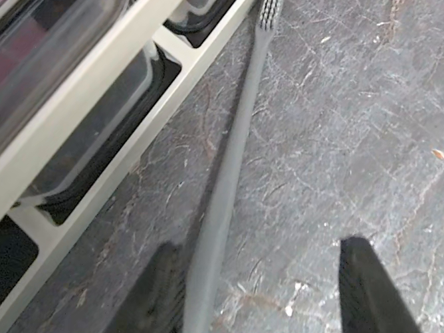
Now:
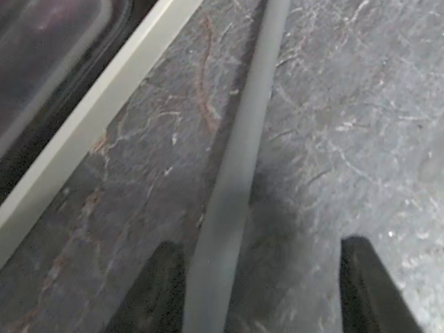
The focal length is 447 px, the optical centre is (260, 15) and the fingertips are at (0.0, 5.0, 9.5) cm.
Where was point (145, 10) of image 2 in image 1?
[171, 79]
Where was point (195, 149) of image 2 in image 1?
[198, 169]
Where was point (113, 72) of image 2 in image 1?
[149, 120]
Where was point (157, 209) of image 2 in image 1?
[173, 209]
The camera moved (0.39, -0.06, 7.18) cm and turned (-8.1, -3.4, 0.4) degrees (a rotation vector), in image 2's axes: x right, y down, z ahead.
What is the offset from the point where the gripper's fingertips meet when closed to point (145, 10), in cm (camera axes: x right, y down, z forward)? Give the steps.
In image 1: (171, 79)
Lens distortion: small
Without the rotation = (171, 79) rotated by (8.1, 3.4, -0.4) degrees = (199, 16)
Disparity in x = 199 - 145 = 54 px
Pixels from centre = 199 - 260 = -61 px
Depth = (focal length * move right - pixels from centre * move ahead) / disparity = (447 * 0.39 - (-61) * 7.18) / 54 = (174.33 - (-437.98)) / 54 = 612.31 / 54 = 11.3 cm
Right of the camera = (x - centre x) * depth / focal length = (145 - 260) * 11.3 / 447 = -2.9 cm
Down from the camera = (y - centre y) * depth / focal length = (10 - 15) * 11.3 / 447 = -0.1 cm
From the fingertips = (right, down, depth) - fingertips = (-2.9, -0.1, 11.3) - (0.0, 5.0, 9.5) = (-2.9, -5.1, 1.8) cm
If I closed now, would that point be between the fingertips? no
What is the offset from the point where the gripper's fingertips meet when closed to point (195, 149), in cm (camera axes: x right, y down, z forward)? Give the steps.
In image 1: (198, 169)
Lens distortion: small, but non-square pixels can throw off triangulation
Depth ~ 12.0 cm
Right of the camera ~ -1.8 cm
Down from the camera ~ 3.4 cm
From the fingertips = (right, down, depth) - fingertips = (-1.8, 3.4, 12.0) - (0.0, 5.0, 9.5) = (-1.8, -1.6, 2.5) cm
If I closed now, would that point be between the fingertips? no
